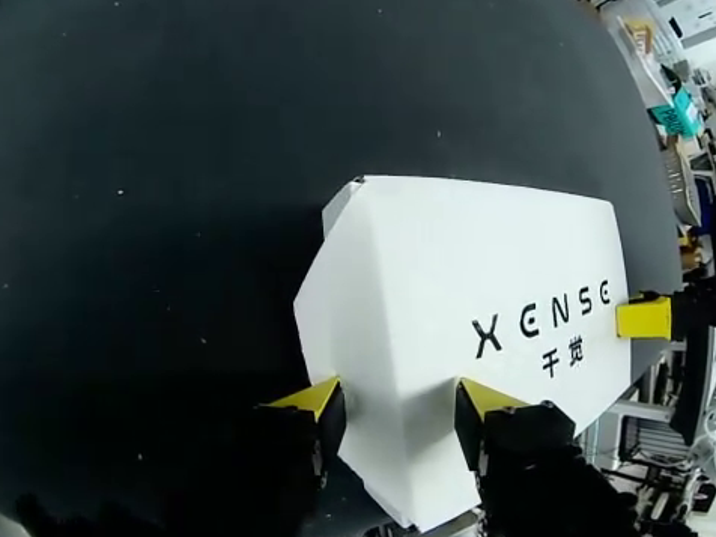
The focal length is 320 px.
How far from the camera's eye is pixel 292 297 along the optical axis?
13.3 cm

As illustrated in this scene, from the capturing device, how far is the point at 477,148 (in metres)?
0.177

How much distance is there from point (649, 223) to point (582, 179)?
0.194 metres

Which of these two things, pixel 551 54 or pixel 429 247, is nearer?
pixel 429 247

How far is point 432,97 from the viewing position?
16.9 centimetres

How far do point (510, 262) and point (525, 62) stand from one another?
0.226m

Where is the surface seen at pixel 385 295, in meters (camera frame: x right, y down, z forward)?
(0.008, 0.008, 0.097)

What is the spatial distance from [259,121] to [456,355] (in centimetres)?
13.2

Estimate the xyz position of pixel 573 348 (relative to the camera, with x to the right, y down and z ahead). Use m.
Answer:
(0.118, 0.046, 0.143)

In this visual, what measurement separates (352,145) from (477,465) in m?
0.144

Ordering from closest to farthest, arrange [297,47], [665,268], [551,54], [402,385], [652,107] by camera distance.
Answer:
[402,385] → [297,47] → [551,54] → [665,268] → [652,107]

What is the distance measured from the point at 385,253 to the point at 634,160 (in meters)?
0.428

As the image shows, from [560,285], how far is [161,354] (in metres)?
0.190

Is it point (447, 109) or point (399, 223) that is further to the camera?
point (447, 109)

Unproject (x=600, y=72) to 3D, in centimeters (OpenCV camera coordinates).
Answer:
(34.0, -29.1, 29.4)

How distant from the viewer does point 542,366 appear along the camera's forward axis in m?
0.123

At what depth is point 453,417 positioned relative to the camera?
0.103 m

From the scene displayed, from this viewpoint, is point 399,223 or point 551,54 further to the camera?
point 551,54

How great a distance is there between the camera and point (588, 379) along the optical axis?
0.483 feet

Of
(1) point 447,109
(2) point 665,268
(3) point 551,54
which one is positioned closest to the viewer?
(1) point 447,109

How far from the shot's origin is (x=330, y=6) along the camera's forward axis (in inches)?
5.96

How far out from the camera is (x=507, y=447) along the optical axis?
6.0cm

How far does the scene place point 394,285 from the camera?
0.098 meters
